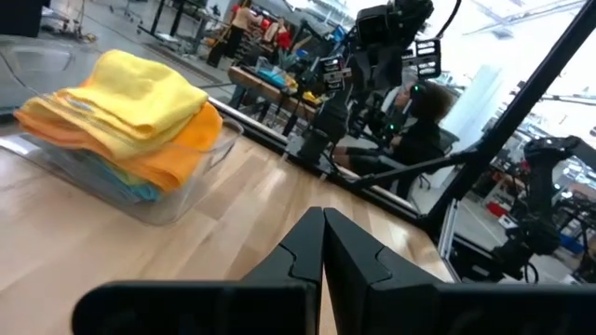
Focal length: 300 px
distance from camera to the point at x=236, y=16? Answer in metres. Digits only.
5.02
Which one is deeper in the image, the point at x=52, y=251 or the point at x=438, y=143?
point at x=438, y=143
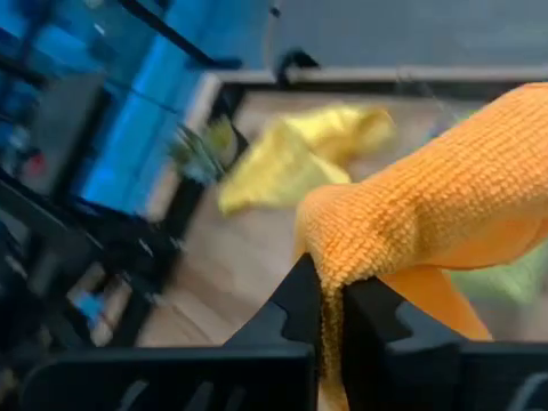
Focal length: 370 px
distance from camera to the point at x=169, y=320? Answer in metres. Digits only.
0.65
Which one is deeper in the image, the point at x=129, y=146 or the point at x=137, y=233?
point at x=129, y=146
